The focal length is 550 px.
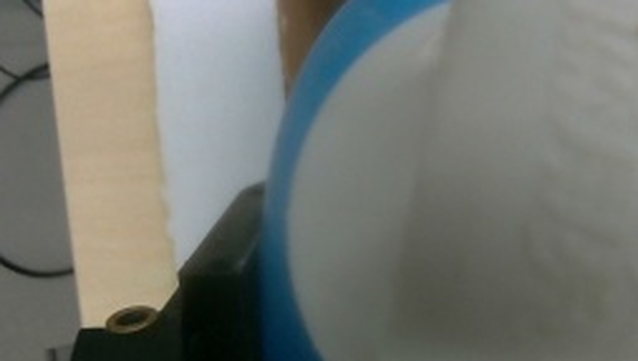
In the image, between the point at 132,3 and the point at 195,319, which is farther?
the point at 132,3

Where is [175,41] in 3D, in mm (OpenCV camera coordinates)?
(-97, -95, 397)

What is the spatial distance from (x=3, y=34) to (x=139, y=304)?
1.025 m

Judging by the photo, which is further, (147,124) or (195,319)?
(147,124)

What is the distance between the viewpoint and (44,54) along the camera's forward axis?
1196 mm

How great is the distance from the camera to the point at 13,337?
121.1 cm

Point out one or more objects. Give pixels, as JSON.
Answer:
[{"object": "blue bottle", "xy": [319, 311]}]

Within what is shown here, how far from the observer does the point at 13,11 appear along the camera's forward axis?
3.960 ft

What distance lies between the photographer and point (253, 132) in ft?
1.264

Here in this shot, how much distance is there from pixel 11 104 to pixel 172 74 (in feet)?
3.182

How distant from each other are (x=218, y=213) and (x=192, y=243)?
28 millimetres

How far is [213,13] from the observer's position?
39.2 cm

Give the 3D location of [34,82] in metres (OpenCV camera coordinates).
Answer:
(-0.572, -0.198, 1.202)

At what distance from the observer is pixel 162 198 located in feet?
1.325

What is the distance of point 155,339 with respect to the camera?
0.241ft

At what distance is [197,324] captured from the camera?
80 millimetres

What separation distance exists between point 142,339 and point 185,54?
0.346 metres

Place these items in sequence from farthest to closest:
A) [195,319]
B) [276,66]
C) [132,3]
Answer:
[132,3]
[276,66]
[195,319]
